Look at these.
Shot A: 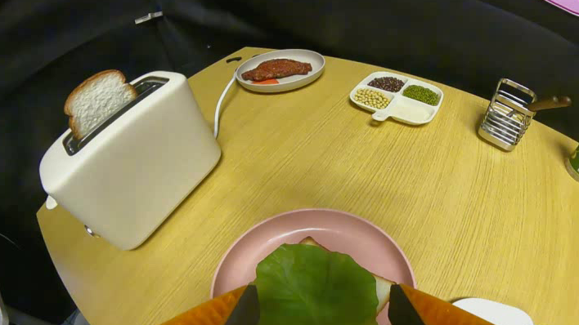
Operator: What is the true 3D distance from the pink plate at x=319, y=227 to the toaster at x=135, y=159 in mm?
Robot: 225
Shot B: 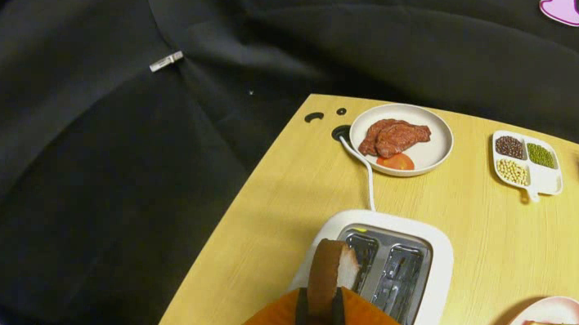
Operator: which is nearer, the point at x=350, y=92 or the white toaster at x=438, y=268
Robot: white toaster at x=438, y=268
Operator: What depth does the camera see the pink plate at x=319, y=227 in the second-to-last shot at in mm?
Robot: 287
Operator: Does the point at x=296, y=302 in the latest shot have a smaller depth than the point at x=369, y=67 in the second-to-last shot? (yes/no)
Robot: yes
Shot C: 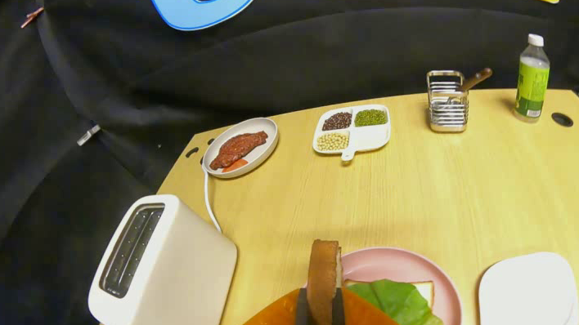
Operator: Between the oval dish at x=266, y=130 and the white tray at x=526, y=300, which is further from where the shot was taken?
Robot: oval dish
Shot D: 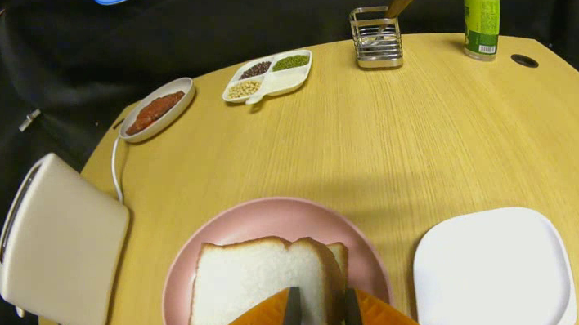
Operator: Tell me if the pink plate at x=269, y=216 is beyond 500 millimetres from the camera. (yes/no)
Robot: no
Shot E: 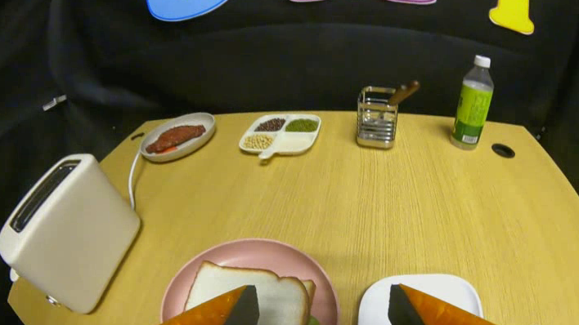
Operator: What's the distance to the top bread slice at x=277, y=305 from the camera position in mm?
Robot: 234
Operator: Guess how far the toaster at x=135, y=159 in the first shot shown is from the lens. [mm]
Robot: 264
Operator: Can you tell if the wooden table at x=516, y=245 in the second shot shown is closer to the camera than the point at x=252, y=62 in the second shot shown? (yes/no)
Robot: yes
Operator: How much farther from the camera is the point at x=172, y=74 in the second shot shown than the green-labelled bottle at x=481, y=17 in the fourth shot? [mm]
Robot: 414
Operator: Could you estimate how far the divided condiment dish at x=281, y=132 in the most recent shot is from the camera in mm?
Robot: 560
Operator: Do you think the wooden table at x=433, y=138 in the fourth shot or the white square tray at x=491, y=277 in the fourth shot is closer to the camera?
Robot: white square tray
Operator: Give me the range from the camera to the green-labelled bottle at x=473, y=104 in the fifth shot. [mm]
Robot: 398
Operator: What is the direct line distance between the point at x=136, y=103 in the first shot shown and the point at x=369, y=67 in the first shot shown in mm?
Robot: 509
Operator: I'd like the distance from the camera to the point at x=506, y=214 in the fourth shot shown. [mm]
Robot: 172
